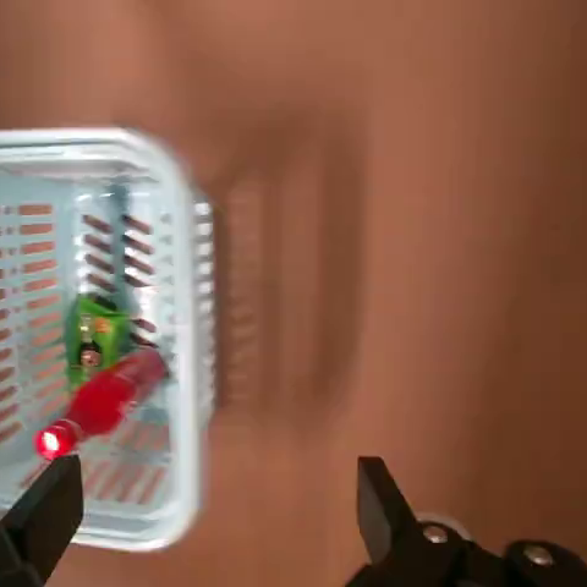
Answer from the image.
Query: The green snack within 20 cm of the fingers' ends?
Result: no
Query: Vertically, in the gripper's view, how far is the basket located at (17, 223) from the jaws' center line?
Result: up 8.9 cm
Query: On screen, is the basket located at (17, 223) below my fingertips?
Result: no
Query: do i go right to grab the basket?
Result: no
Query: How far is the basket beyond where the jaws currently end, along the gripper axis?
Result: 30.5 cm
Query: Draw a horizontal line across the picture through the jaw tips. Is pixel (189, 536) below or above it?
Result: below
